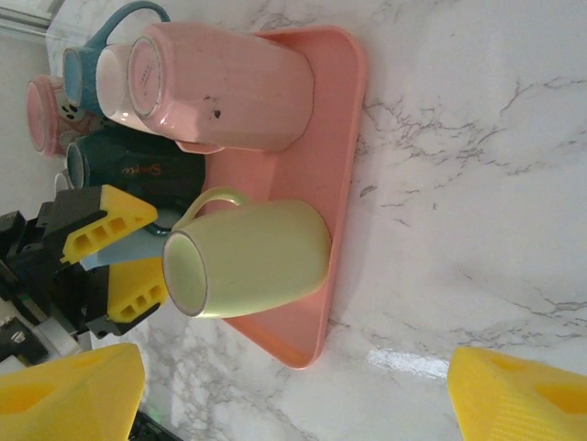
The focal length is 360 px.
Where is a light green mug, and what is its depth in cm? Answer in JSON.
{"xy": [245, 259], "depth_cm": 22.6}
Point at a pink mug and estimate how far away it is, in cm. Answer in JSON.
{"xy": [213, 89], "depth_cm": 21.5}
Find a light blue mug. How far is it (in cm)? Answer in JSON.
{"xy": [80, 60], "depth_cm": 31.2}
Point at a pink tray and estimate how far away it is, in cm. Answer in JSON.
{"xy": [313, 170], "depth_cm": 28.0}
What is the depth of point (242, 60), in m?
0.227
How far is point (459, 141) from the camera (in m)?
0.208
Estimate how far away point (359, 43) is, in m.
0.243
